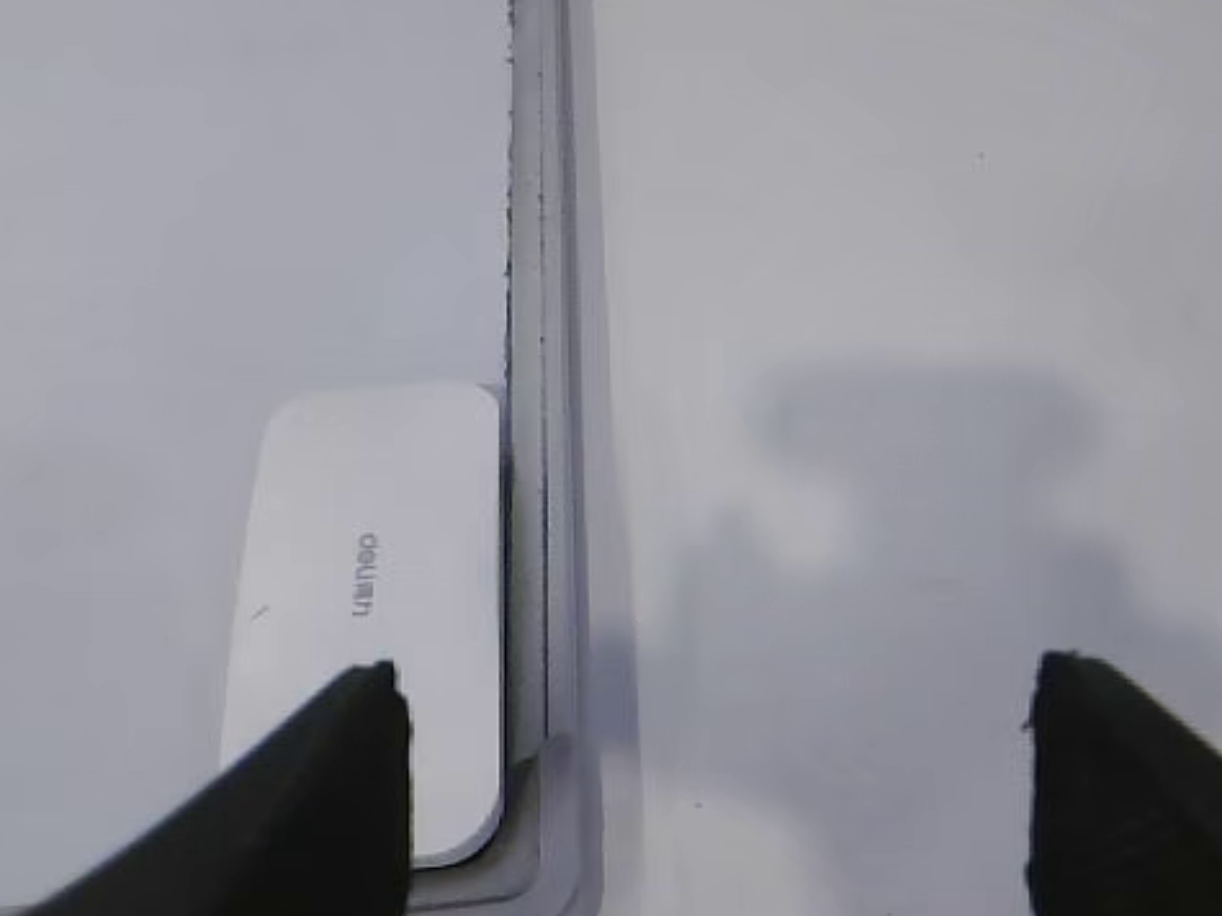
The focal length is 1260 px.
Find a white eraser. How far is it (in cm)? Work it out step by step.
Position in the image: (371, 562)
Edges: (235, 625), (500, 625)
Apparent size = 500 − 235 = 265 px
Real size ≈ 6.0 cm
Distance = focal length × real size / apparent size = 1260 × 6.0 / 265 = 28.5 cm
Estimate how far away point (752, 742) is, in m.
0.319
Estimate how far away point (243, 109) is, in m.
0.452
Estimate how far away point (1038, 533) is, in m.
0.359
